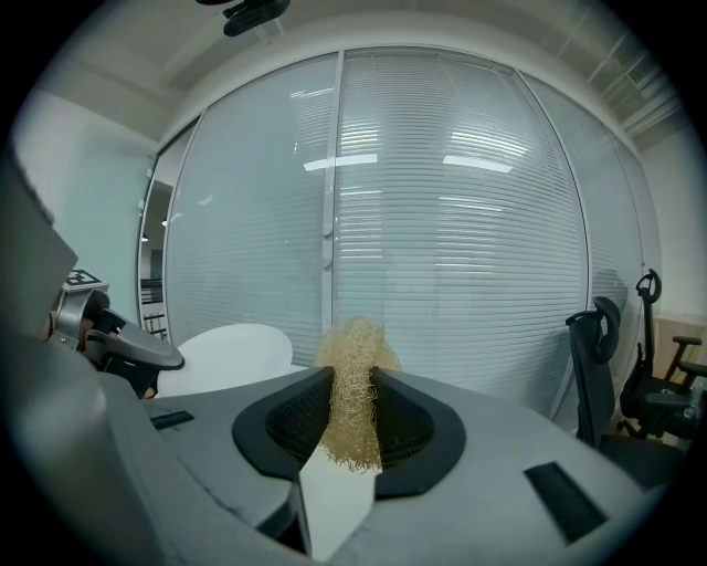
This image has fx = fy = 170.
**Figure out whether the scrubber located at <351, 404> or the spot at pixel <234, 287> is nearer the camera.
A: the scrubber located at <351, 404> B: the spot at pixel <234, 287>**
A

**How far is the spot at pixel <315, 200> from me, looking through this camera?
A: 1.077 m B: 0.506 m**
B

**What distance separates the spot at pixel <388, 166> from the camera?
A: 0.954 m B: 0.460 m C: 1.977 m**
B

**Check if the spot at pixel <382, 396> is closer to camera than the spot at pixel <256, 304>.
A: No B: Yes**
B

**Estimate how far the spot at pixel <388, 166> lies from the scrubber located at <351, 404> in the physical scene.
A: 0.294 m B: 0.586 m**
B

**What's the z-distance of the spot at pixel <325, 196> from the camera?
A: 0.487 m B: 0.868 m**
A

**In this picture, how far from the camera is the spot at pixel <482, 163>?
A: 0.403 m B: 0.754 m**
A

